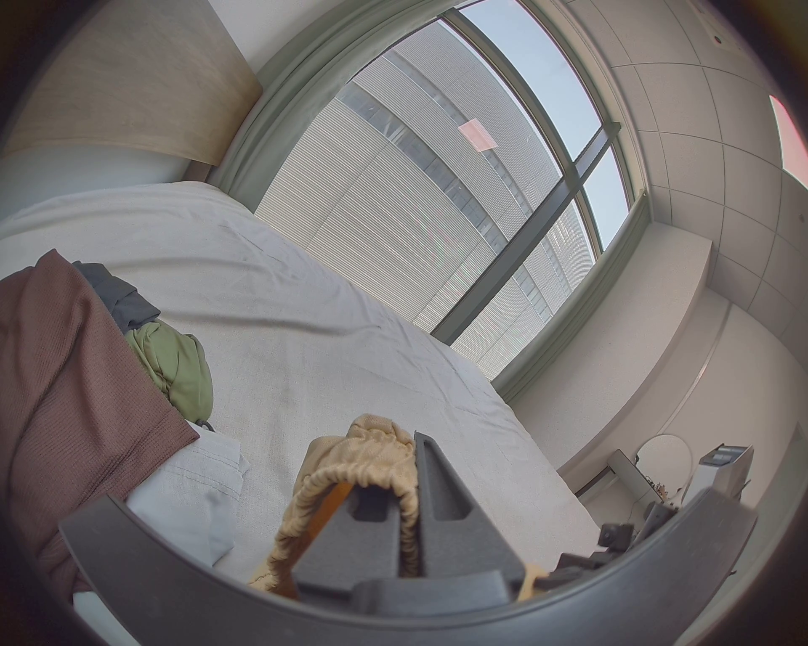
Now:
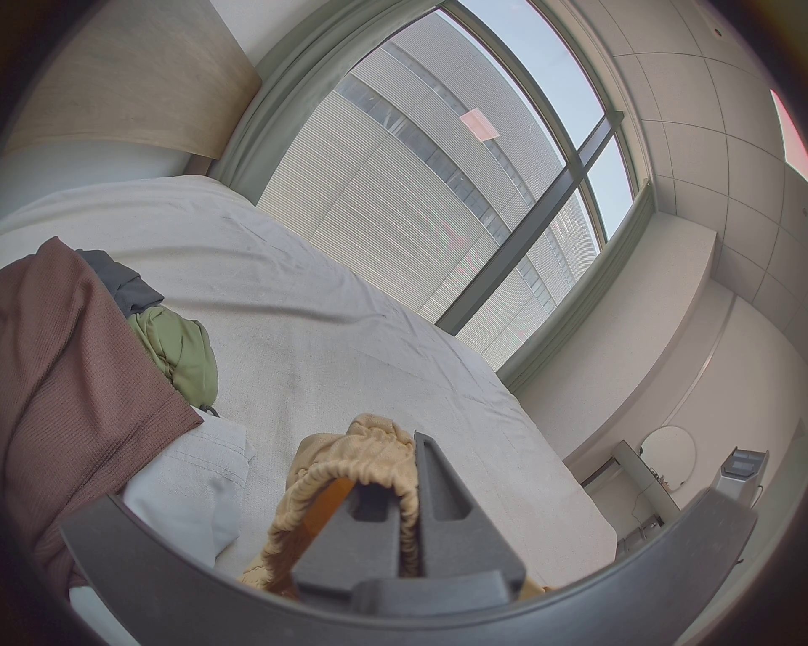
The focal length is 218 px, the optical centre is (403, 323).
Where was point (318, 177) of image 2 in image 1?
[317, 184]
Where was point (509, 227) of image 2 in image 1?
[506, 237]
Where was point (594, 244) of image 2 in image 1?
[590, 254]
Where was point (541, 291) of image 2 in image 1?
[537, 300]
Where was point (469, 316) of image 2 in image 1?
[464, 325]
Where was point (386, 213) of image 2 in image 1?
[384, 222]
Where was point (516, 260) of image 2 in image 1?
[513, 269]
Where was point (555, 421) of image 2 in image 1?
[550, 430]
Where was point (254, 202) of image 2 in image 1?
[252, 210]
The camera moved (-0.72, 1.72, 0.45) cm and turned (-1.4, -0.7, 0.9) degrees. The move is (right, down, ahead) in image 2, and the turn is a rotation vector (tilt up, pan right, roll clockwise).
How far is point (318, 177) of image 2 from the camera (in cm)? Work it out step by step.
Same point in image 1: (317, 184)
Lens distortion: too large to triangulate
Depth by eye ≈ 87.6 cm
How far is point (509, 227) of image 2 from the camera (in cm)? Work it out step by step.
Same point in image 1: (506, 237)
Lens distortion: too large to triangulate
Depth by eye ≈ 134.9 cm
